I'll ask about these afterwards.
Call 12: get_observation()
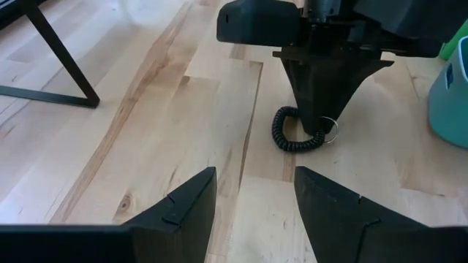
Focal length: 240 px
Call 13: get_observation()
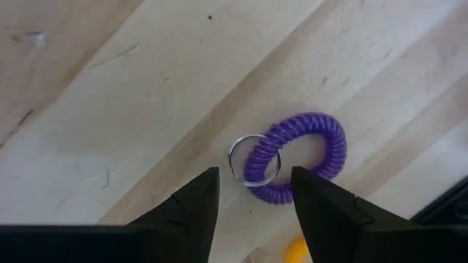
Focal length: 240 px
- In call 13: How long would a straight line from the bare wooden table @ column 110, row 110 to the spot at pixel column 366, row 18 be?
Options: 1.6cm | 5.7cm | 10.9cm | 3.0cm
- 10.9cm
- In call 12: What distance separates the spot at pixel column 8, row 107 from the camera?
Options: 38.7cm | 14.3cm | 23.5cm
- 23.5cm
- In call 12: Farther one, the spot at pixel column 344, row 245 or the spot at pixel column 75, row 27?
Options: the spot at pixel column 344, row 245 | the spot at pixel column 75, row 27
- the spot at pixel column 75, row 27
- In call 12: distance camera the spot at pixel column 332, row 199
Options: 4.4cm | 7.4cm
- 7.4cm
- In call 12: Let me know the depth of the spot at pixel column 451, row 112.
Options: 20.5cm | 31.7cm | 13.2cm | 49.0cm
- 20.5cm
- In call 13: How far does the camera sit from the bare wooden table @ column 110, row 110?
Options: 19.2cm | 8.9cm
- 8.9cm
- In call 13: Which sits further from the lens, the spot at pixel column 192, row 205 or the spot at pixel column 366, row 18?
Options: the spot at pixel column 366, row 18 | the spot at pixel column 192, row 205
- the spot at pixel column 366, row 18
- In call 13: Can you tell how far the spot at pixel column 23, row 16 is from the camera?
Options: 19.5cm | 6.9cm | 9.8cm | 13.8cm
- 6.9cm
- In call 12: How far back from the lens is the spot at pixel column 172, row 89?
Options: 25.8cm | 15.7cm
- 25.8cm
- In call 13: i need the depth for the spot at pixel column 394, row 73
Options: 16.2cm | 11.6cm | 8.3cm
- 11.6cm
